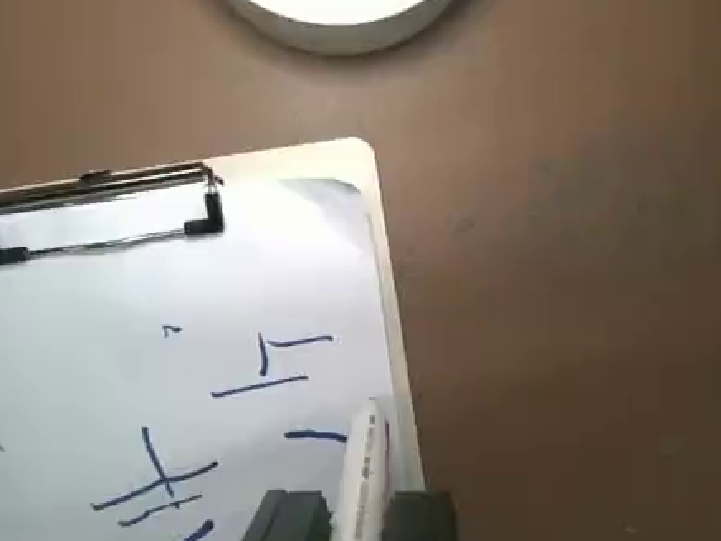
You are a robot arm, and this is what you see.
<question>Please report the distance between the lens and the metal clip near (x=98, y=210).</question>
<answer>Maybe 26.3 centimetres.</answer>
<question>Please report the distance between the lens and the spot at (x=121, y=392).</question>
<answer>Maybe 26.9 centimetres.</answer>
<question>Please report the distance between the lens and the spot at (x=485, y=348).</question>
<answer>Maybe 27.0 centimetres.</answer>
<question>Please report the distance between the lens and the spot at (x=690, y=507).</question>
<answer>Maybe 27.3 centimetres.</answer>
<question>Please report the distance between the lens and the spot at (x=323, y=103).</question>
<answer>Maybe 26.6 centimetres.</answer>
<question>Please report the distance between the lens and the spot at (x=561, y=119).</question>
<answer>Maybe 26.6 centimetres.</answer>
